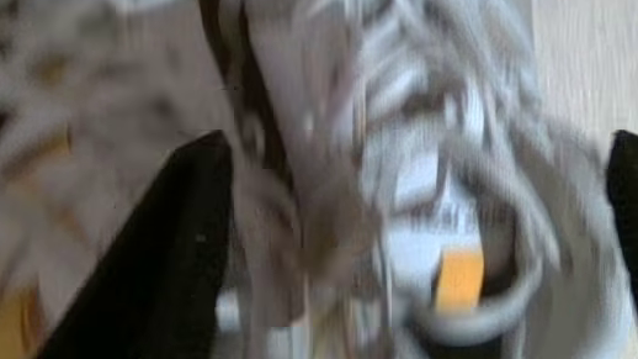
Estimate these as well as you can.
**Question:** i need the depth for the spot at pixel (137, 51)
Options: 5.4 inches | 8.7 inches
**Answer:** 8.7 inches

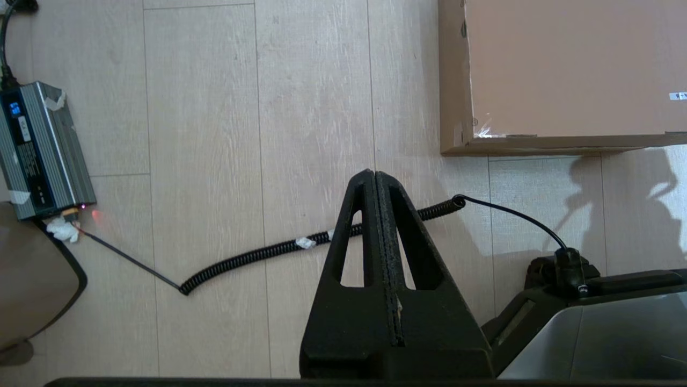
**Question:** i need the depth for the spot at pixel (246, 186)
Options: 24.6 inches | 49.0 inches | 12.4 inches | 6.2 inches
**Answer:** 24.6 inches

